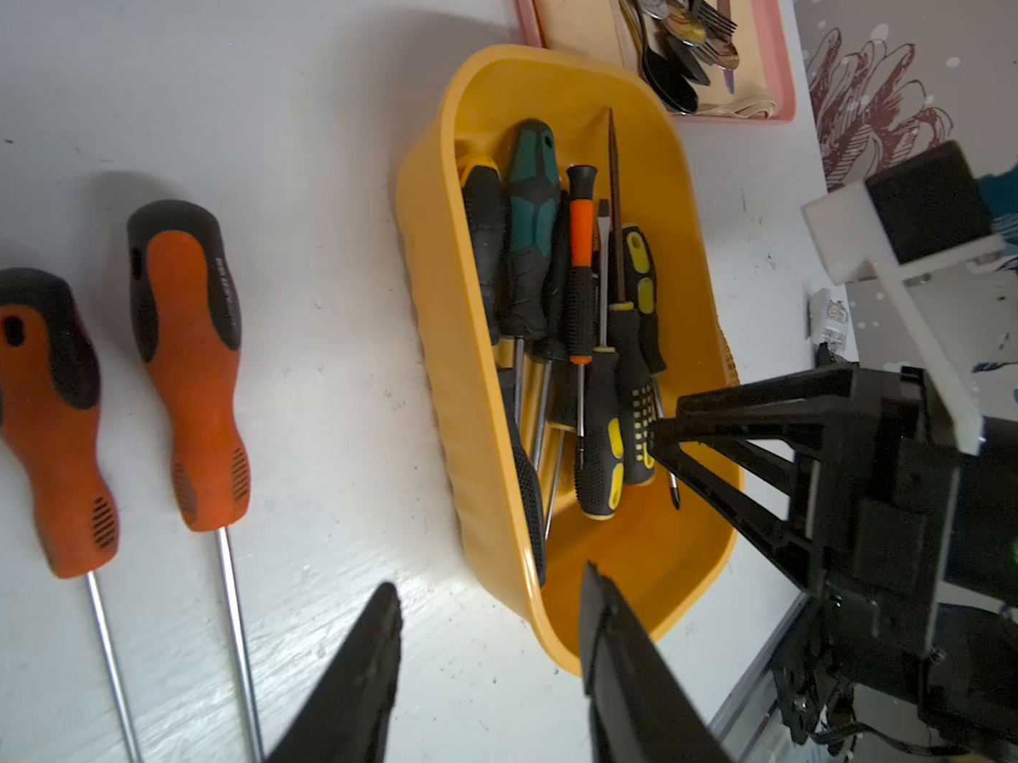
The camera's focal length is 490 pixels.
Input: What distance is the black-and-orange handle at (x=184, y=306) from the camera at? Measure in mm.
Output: 149
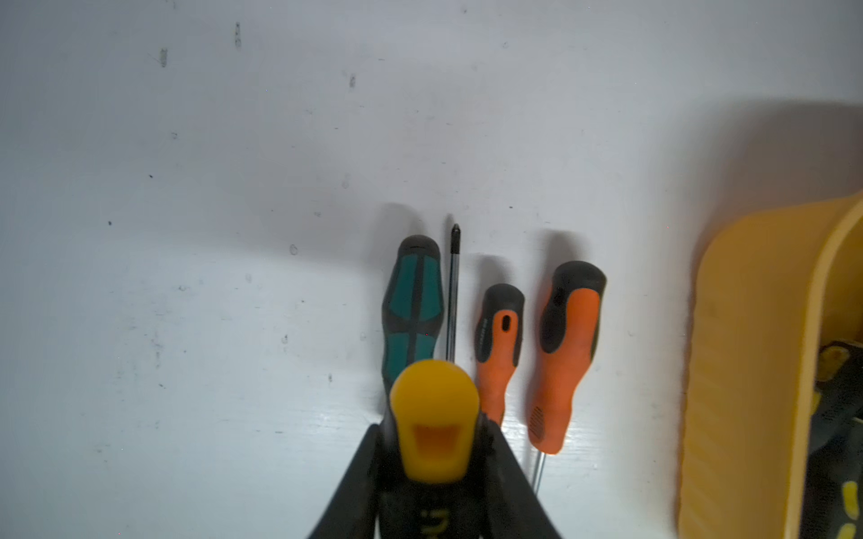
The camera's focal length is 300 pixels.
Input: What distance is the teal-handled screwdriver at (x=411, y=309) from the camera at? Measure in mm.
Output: 145
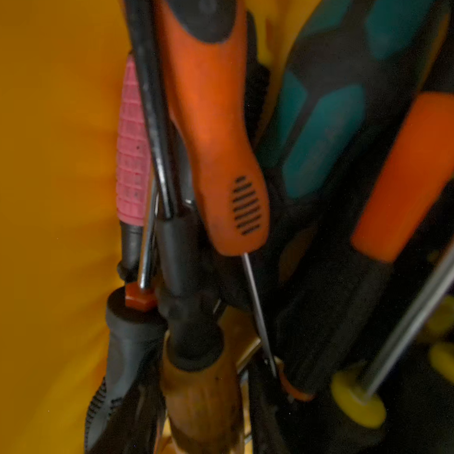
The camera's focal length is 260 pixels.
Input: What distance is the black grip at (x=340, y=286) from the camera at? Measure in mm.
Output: 67
